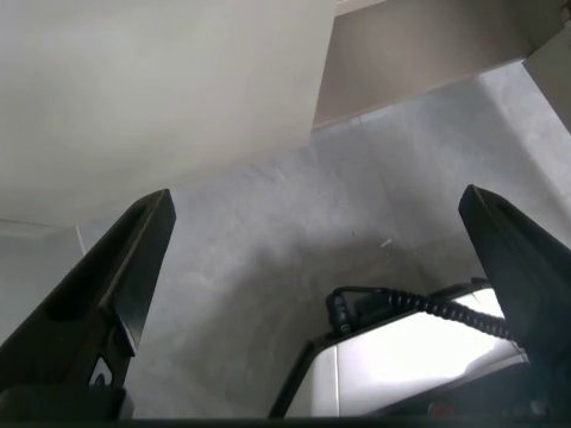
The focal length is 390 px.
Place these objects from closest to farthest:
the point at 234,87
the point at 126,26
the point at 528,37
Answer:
1. the point at 126,26
2. the point at 234,87
3. the point at 528,37

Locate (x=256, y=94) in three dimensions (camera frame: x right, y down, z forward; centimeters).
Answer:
(-3.1, -12.5, 40.6)

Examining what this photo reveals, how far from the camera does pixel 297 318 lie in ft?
2.276

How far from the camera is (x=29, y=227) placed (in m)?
0.553

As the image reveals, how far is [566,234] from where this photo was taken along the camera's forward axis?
0.712 metres

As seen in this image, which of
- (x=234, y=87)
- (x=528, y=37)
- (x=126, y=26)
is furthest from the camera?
(x=528, y=37)

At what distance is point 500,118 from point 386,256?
0.347m

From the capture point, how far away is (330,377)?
18.33 inches

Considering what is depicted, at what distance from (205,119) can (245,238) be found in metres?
0.316

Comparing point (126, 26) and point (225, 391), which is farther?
point (225, 391)

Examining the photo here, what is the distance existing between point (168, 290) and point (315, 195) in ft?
1.039

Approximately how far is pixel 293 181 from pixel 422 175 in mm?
244

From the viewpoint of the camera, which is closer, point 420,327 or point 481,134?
point 420,327

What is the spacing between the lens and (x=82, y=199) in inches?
21.23

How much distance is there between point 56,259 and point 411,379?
22.01 inches

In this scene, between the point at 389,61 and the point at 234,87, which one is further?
the point at 389,61

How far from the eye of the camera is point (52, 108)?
30.2 centimetres

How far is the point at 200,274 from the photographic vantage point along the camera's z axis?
0.696 m

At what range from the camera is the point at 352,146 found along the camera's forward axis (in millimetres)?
722

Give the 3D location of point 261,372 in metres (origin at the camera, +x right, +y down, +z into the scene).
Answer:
(-0.044, 0.284, 0.687)

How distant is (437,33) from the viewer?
0.629 m

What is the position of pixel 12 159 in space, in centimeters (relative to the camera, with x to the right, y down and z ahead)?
(-25.1, -5.0, 35.5)

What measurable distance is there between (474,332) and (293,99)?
0.352 metres
